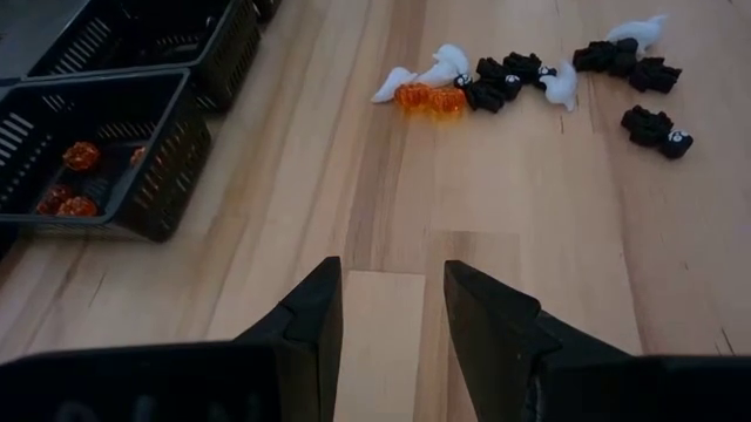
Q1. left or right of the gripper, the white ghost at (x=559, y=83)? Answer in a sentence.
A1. I'm going with right.

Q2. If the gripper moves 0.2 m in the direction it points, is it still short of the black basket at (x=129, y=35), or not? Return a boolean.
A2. true

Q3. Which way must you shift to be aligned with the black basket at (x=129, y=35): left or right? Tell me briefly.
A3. Should be left.

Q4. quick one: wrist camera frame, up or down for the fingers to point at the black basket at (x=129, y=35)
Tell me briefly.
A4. Up, toward the black basket at (x=129, y=35).

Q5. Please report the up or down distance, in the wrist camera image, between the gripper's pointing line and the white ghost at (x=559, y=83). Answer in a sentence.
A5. Move 0.052 m up.

